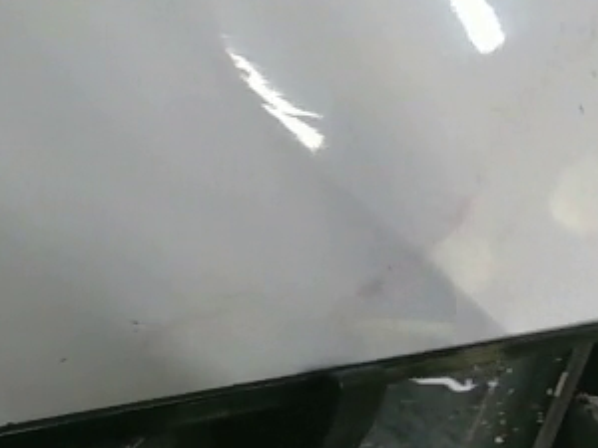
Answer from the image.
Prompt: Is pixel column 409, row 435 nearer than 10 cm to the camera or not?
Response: No

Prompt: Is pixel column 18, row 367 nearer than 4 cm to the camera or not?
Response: No

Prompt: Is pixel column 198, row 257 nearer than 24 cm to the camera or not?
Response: Yes

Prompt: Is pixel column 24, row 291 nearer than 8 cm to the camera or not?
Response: No

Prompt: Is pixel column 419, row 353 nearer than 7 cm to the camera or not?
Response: No

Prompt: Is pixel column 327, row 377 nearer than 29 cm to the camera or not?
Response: Yes

